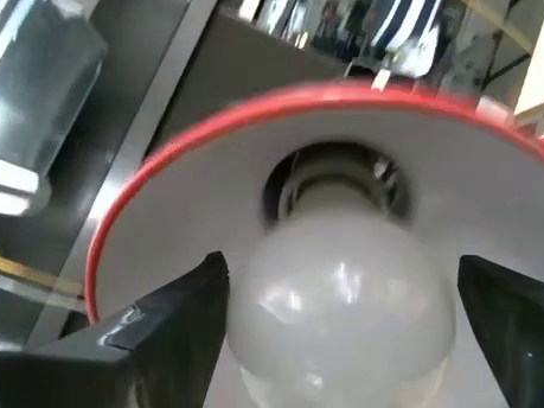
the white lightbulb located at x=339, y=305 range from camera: 0.09 m.
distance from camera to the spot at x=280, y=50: 3.60 m.
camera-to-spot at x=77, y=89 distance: 3.07 m.
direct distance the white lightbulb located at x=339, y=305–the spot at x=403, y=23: 2.43 m.
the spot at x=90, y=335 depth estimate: 0.07 m.
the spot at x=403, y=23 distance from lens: 2.14 m.
